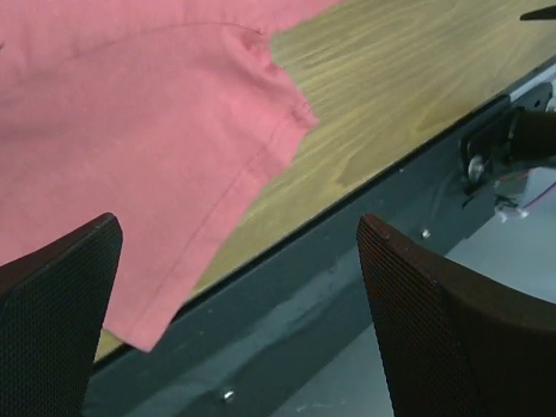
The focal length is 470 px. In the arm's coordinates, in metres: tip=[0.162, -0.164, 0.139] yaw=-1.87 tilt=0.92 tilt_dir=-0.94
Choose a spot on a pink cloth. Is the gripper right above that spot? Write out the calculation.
Pink cloth: at (73, 22)
Going straight down, the gripper lands at: (95, 163)
Error right in the picture ≈ -0.007 m
Error up in the picture ≈ 0.072 m
Picture right, in the arm's axes = (cos(yaw), sin(yaw)) = (cos(-1.87), sin(-1.87)) = (-0.295, -0.956)
Picture up, in the arm's axes = (-sin(yaw), cos(yaw)) = (0.956, -0.295)
Move = error right × picture right + error up × picture up = -0.007 × (-0.295, -0.956) + 0.072 × (0.956, -0.295) = (0.071, -0.015) m
Goal = tip + move = (0.162, -0.164) + (0.071, -0.015) = (0.233, -0.179) m
Length of the move = √(0.071² + (-0.015)²) = 0.073 m
Lined up (within 0.02 m)? 0.073 ≥ 0.02, so no
